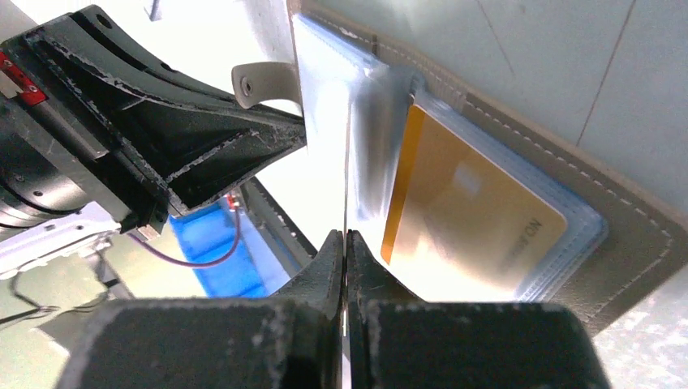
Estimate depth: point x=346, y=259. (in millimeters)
I'd say 111 mm.

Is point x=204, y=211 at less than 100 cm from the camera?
Yes.

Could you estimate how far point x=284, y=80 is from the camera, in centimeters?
Roughly 18.5 cm.

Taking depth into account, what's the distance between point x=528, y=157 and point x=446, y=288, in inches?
About 2.2 in apart.

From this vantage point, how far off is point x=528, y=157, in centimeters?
Around 9.1 cm.

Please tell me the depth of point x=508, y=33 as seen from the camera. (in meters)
0.082 m or so.

